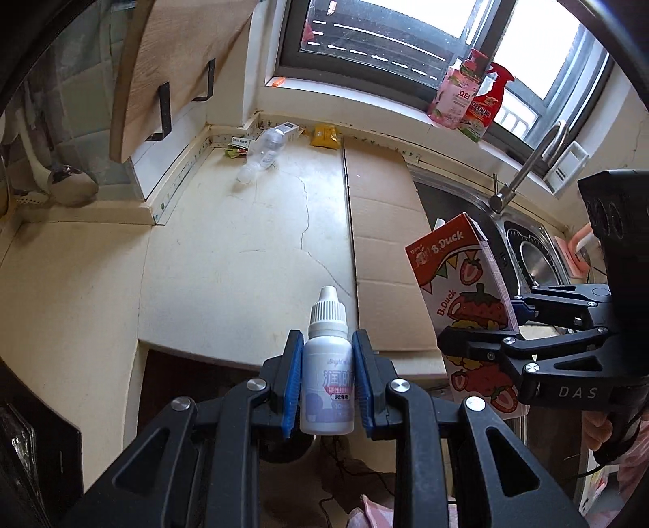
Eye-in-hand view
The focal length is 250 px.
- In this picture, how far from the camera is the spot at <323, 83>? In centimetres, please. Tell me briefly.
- The spot at <323, 83> lies at roughly 52.2 cm from the camera.
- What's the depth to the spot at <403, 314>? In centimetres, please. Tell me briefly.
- The depth of the spot at <403, 314> is 32.4 cm.
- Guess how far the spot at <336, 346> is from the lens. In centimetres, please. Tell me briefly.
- The distance from the camera to the spot at <336, 346> is 10.1 cm.
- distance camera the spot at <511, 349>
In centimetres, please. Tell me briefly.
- The spot at <511, 349> appears at a camera distance of 9.1 cm.
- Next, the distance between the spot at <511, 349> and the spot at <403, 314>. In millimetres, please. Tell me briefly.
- Between the spot at <511, 349> and the spot at <403, 314>, the distance is 235 mm.
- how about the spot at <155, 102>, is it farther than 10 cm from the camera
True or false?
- True.
